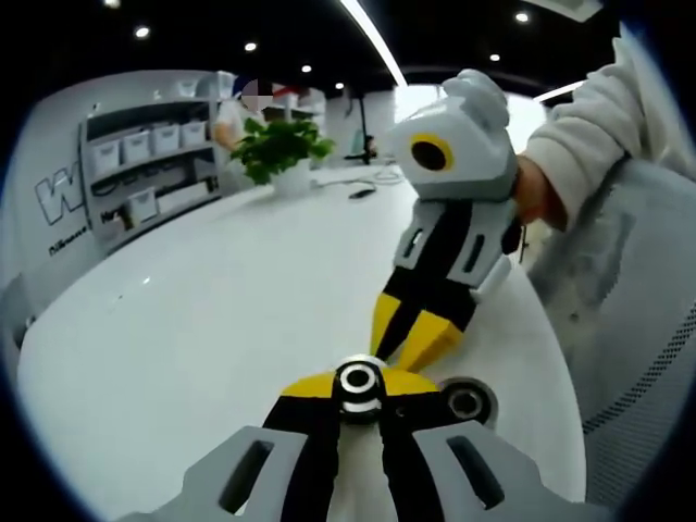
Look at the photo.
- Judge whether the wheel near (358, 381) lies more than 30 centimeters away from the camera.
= No
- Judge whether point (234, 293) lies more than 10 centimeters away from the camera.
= Yes
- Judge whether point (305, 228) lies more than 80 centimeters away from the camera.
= No
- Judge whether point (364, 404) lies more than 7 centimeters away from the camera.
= Yes
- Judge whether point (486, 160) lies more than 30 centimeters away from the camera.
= No
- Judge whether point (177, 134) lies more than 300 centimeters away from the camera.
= No
